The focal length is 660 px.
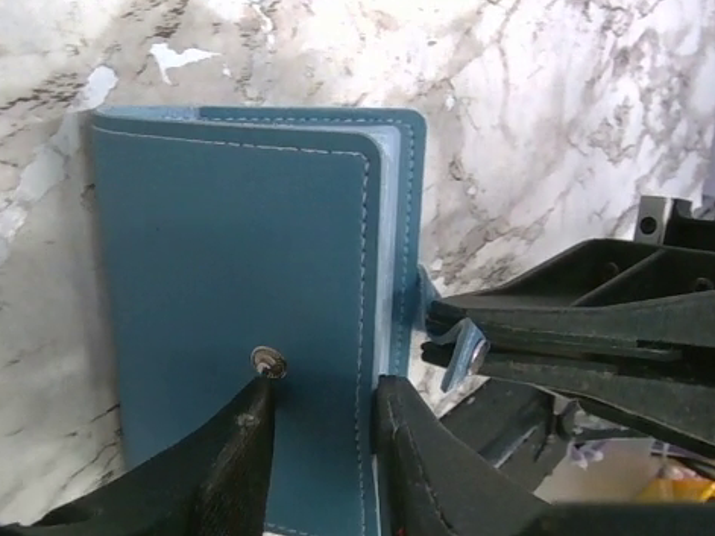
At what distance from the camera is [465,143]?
0.282 meters

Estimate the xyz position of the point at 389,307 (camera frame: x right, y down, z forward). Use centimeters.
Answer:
(0.7, 0.9, 14.8)

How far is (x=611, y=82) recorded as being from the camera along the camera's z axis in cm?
39.7

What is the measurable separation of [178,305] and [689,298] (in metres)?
0.124

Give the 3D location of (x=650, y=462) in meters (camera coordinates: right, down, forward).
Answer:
(0.350, 0.233, 0.770)

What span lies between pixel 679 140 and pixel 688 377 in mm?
448

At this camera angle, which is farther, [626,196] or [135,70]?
[626,196]

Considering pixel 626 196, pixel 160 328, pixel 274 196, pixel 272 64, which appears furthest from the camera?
pixel 626 196

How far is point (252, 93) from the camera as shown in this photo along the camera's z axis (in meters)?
0.186

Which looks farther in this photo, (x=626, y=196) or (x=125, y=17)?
(x=626, y=196)

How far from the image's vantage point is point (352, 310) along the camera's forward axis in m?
0.136

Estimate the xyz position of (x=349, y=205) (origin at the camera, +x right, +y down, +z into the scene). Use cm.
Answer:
(-0.1, -1.2, 12.9)

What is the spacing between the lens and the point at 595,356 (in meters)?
0.168

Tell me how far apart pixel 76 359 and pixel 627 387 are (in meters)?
0.138

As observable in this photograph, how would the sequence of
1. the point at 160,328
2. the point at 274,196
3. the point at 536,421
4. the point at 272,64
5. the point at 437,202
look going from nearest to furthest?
the point at 274,196, the point at 160,328, the point at 272,64, the point at 437,202, the point at 536,421

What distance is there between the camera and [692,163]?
0.610 metres

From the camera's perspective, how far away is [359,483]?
149mm

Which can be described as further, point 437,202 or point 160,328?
point 437,202

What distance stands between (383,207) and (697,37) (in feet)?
1.628

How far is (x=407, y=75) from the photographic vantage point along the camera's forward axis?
239mm

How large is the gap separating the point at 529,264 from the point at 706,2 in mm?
309

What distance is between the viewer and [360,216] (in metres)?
0.129

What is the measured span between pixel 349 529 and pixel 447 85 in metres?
0.175
